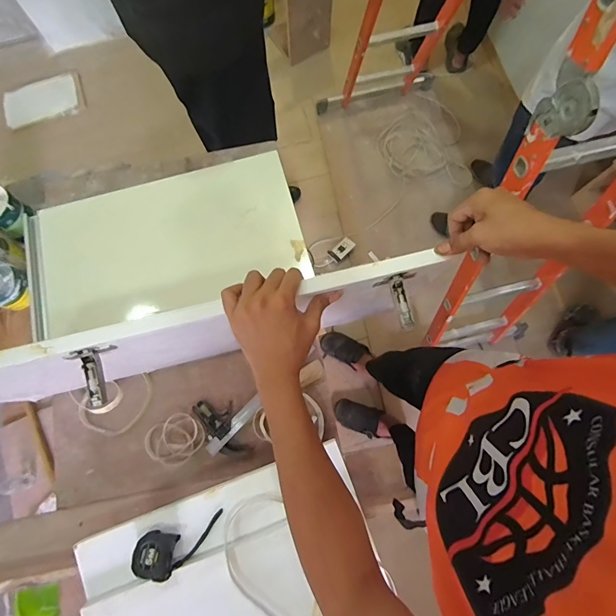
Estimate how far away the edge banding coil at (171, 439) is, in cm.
79.8
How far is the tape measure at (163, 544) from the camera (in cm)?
65.2
